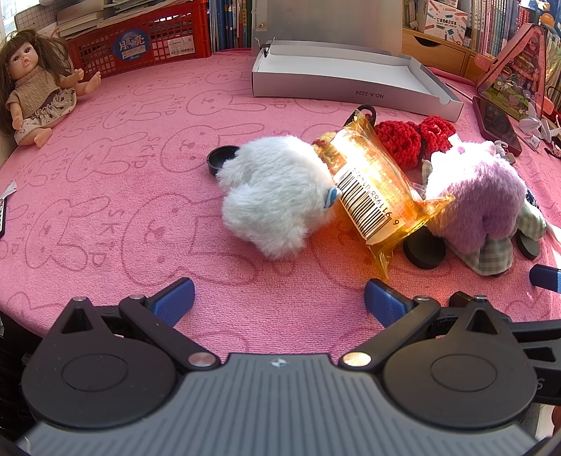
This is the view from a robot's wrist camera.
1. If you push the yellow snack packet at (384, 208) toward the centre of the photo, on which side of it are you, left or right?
Right
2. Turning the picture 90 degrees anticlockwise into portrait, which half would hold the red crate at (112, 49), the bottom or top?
Bottom
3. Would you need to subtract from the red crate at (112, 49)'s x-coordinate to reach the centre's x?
No
